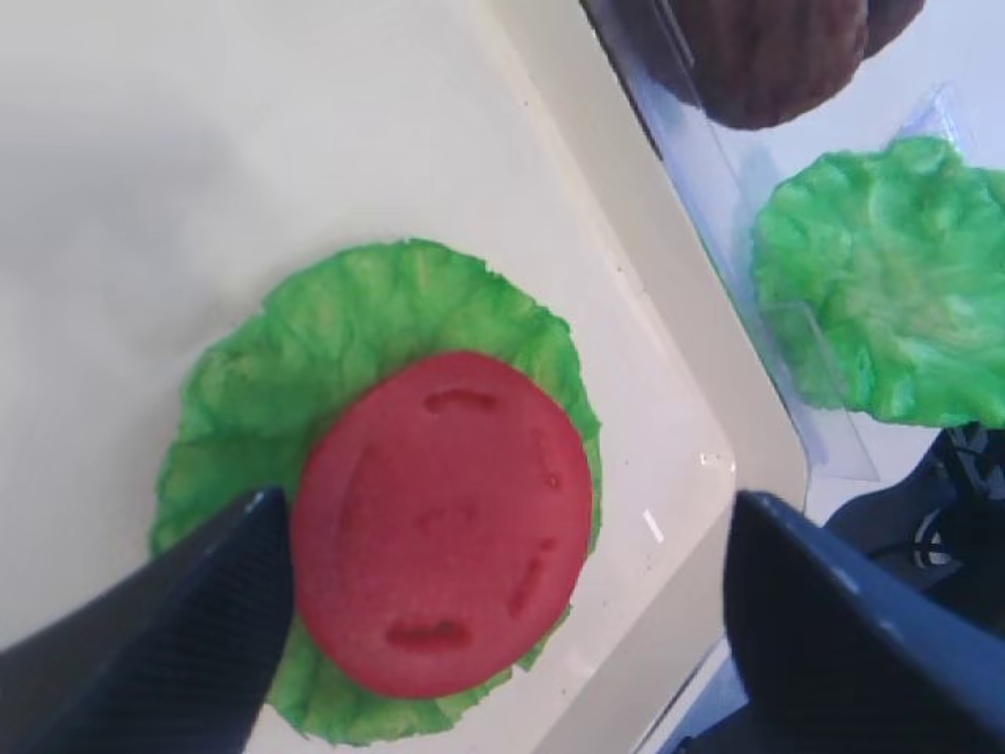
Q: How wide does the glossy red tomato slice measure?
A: It measures about 0.078 m.
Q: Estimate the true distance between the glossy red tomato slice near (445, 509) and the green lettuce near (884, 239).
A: Best guess: 0.180 m.
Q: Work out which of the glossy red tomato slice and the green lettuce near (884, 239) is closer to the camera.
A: The glossy red tomato slice is in front.
